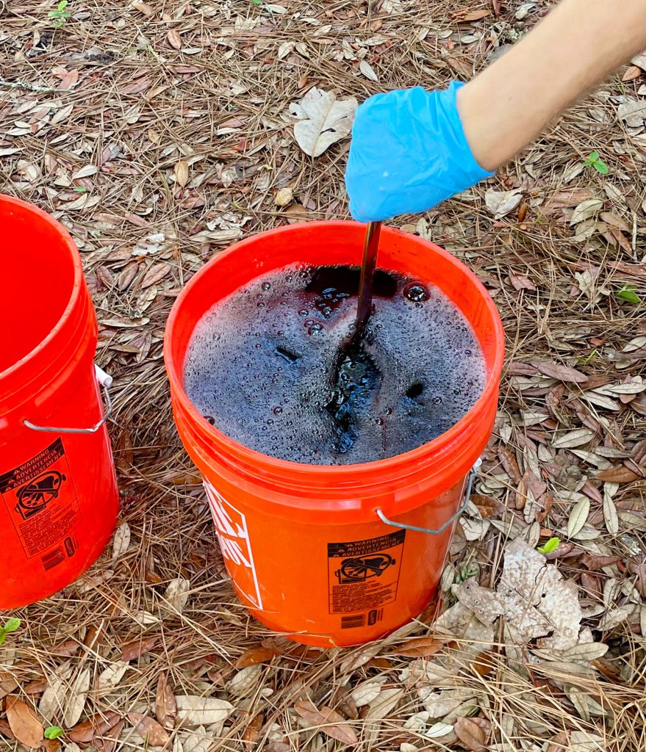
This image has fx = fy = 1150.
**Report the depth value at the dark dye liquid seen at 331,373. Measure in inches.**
It's roughly 44.8 in from the lens.

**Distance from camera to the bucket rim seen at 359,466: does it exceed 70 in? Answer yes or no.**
No

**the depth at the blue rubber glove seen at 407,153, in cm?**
Roughly 98.5 cm.

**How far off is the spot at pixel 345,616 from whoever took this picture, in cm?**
It's 109.4 cm away.

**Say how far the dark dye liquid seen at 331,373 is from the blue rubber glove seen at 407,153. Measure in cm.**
Roughly 25.1 cm in a straight line.

